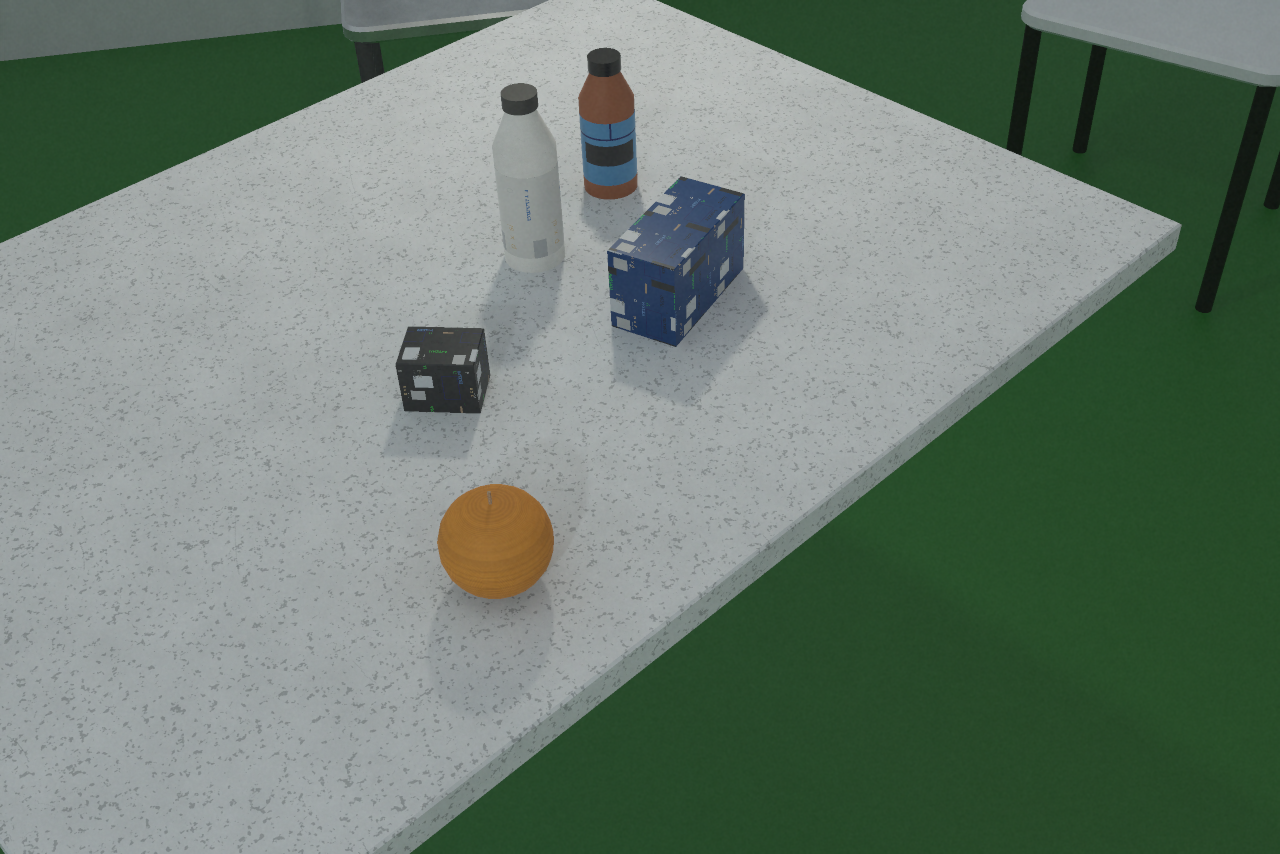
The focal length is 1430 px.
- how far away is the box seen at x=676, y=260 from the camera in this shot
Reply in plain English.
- The depth at the box seen at x=676, y=260 is 1128 millimetres.
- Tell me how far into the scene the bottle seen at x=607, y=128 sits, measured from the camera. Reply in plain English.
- Looking through the camera, the bottle seen at x=607, y=128 is about 1288 millimetres away.
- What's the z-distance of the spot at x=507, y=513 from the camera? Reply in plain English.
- The spot at x=507, y=513 appears at a camera distance of 936 millimetres.
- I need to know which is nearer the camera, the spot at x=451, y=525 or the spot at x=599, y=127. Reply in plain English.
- Looking at the spot at x=451, y=525 and the spot at x=599, y=127, what sits nearer the lens is the spot at x=451, y=525.
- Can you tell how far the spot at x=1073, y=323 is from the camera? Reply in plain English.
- The camera sees the spot at x=1073, y=323 at a depth of 1209 millimetres.
